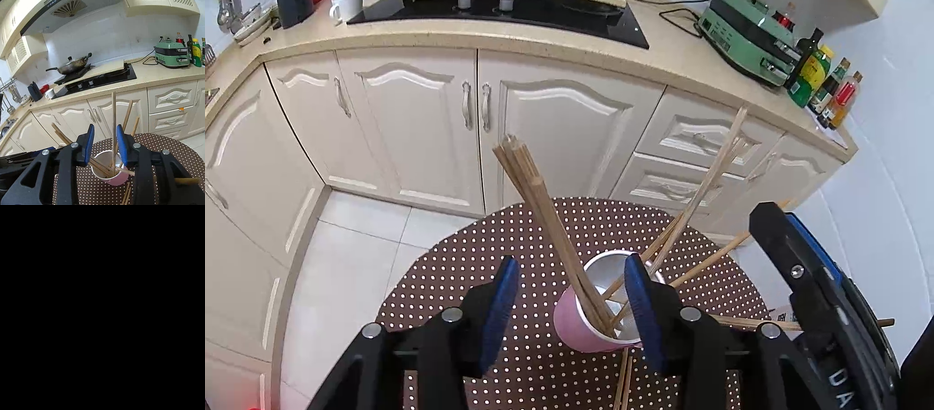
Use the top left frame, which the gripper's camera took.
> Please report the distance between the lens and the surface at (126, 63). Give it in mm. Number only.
779
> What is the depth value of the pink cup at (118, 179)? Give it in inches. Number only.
6.9
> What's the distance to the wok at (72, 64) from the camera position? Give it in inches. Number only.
29.3
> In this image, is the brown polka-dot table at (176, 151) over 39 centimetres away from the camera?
No.
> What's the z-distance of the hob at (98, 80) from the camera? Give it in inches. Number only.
29.5
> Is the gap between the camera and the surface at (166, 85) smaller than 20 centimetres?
No.
